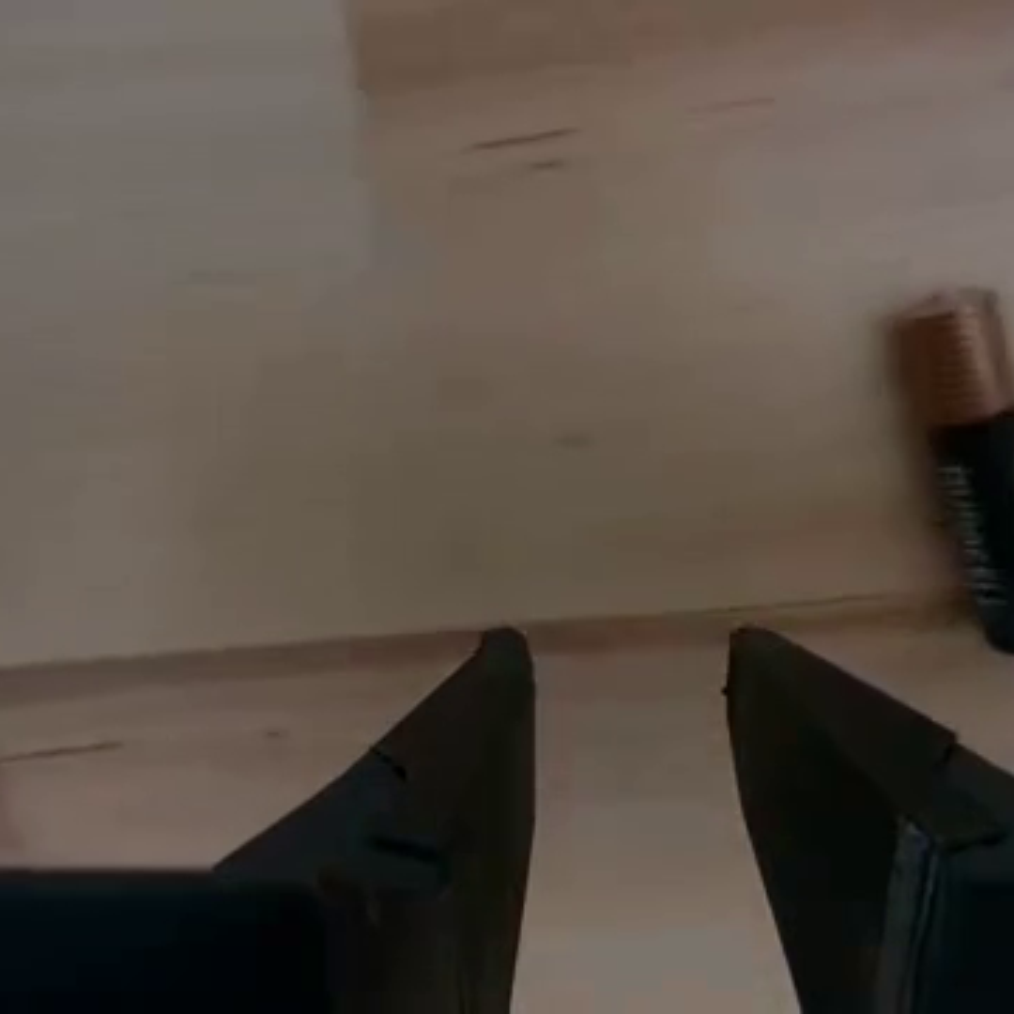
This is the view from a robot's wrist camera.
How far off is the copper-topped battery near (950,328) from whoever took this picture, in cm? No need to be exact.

The copper-topped battery near (950,328) sits 10 cm from the camera.

